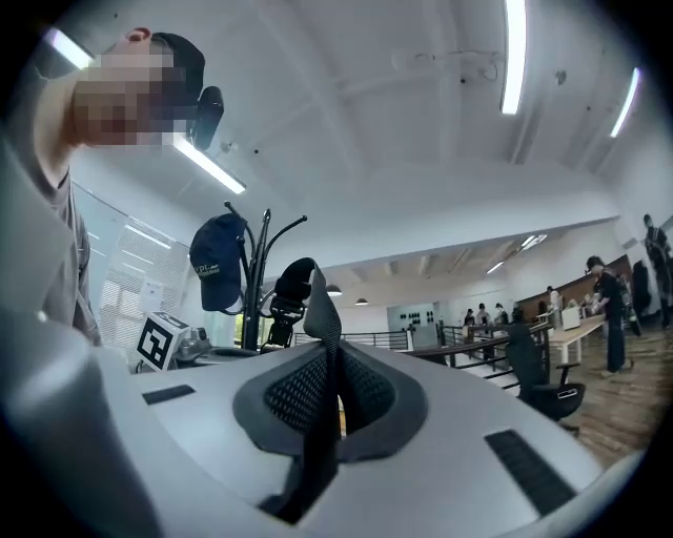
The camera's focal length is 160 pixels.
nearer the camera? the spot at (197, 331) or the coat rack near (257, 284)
the spot at (197, 331)
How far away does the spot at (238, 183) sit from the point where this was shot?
I'd estimate 1.60 metres.
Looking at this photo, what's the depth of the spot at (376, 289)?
Depth: 5.83 metres.
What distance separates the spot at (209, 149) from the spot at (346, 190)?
I'd say 2.20 metres.
